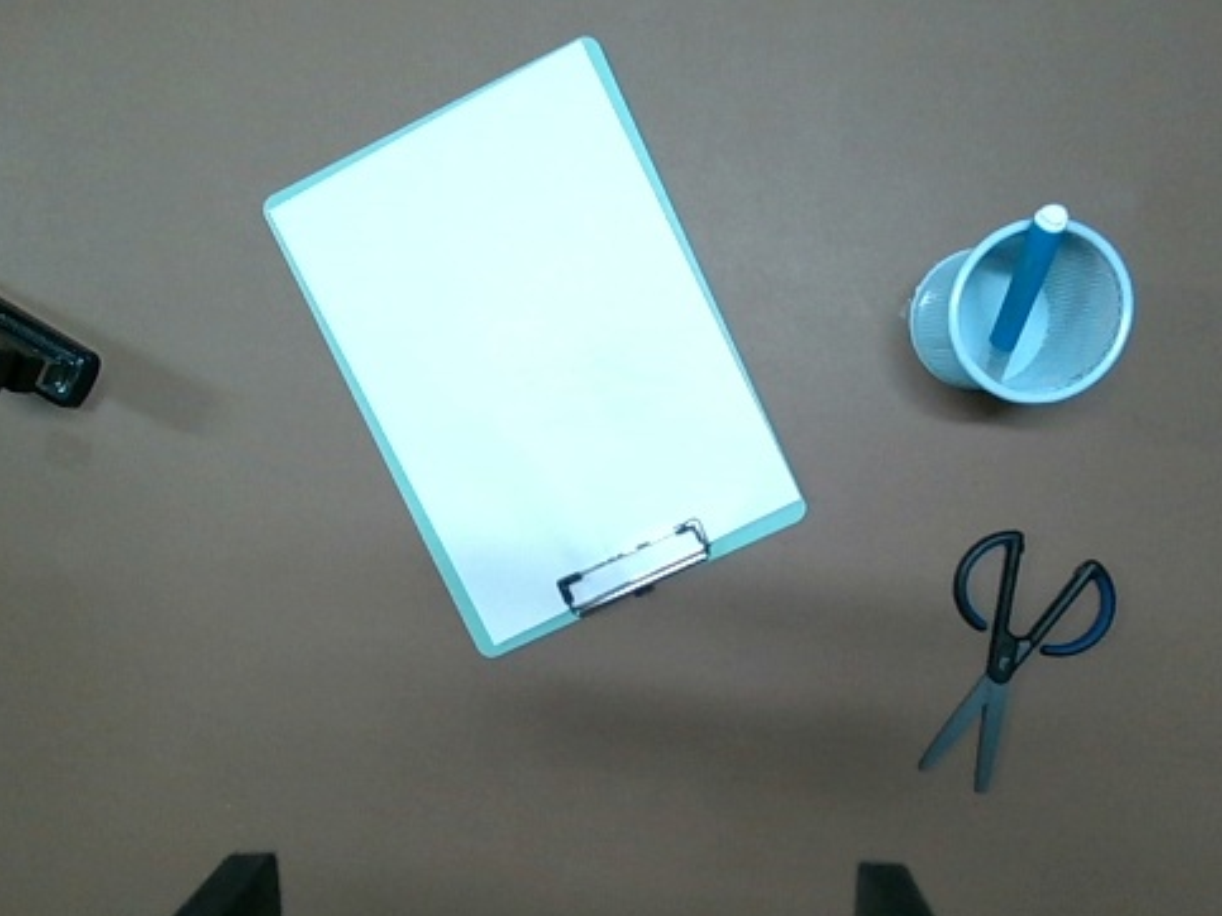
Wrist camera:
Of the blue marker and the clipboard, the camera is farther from the clipboard.
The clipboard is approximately 0.220 m in width.
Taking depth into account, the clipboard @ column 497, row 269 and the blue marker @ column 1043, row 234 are 0.302 m apart.
